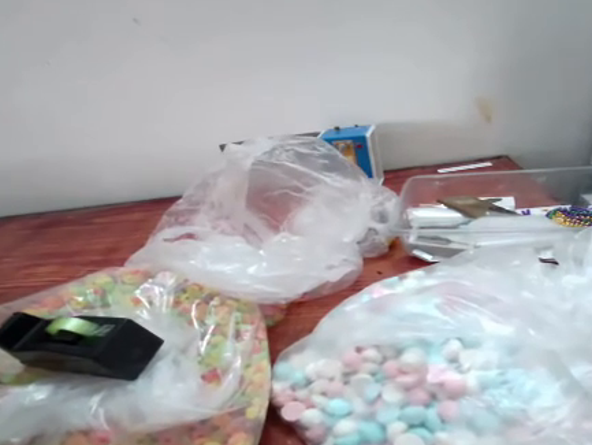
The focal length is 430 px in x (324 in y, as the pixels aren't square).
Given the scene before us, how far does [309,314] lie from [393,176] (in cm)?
65.1

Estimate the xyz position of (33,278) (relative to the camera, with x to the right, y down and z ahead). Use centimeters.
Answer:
(-51.1, 15.3, 93.6)

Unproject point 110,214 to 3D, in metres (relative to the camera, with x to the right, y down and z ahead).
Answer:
(-0.457, -0.019, 1.191)

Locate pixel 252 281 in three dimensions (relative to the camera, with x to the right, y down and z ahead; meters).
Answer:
(-0.047, 0.090, 0.495)

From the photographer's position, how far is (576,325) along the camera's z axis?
1.139 feet

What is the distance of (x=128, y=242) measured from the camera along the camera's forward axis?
1021 mm

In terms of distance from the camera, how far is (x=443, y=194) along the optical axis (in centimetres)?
89.1

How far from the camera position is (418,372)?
400mm

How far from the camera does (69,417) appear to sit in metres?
0.403

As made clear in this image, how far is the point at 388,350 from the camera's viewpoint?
1.517ft

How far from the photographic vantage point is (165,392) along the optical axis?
39.0 centimetres

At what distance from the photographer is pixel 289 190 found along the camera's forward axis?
72.2cm

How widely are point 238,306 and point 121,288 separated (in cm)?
17.5

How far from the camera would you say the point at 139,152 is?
122.1 centimetres
